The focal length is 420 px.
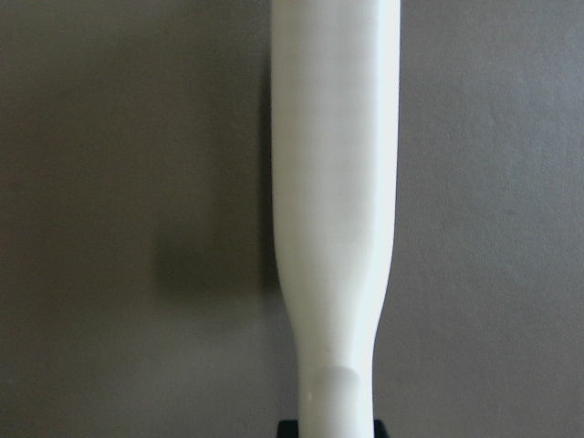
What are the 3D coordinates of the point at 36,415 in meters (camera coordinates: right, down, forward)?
(-0.121, 0.094, 0.198)

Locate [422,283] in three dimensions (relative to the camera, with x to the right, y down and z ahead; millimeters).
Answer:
(61, 31, 198)

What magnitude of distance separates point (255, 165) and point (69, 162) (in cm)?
8.5

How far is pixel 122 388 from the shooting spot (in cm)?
19.8

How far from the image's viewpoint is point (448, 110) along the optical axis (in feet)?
0.639

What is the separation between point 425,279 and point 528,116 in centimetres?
9.0

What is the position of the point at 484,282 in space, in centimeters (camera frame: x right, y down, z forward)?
(9.0, 3.0, 19.8)

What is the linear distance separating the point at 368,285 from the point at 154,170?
11.5 centimetres

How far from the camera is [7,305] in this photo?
0.196 metres

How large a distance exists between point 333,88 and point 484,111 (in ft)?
0.320

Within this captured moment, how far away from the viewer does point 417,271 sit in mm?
198

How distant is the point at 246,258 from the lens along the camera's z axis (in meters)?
0.197

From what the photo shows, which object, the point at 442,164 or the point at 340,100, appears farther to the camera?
the point at 442,164

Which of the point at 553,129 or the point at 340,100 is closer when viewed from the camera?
the point at 340,100

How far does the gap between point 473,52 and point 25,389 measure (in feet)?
0.857

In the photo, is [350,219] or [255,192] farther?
[255,192]

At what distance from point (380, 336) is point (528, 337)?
0.071 meters

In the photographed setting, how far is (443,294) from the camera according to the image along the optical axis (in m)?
0.198

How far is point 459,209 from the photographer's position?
19.7cm

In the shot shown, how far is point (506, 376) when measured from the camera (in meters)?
0.200

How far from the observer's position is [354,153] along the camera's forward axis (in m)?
0.134
